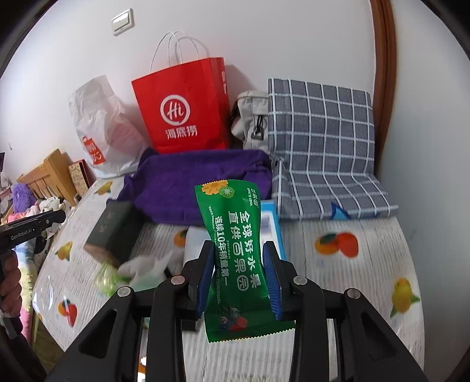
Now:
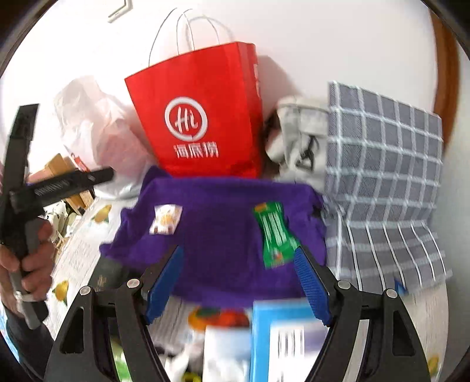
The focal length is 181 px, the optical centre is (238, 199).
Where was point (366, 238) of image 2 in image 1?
[305, 179]
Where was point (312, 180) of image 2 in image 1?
[263, 146]
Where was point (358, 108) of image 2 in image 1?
[288, 92]
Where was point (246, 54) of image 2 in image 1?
[216, 65]
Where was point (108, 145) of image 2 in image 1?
[116, 129]
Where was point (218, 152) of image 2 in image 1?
[197, 132]
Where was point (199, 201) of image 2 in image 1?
[183, 168]
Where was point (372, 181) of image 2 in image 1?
[305, 139]
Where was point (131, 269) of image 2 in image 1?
[134, 205]
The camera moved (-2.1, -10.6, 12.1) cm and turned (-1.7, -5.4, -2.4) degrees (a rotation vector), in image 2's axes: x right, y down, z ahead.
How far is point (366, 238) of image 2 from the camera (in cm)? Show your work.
In image 1: (305, 179)
Lens distortion: too large to triangulate
Depth ≈ 22.7 cm
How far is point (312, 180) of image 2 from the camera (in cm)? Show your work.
In image 1: (263, 146)
Lens distortion: too large to triangulate
Depth ≈ 29.6 cm
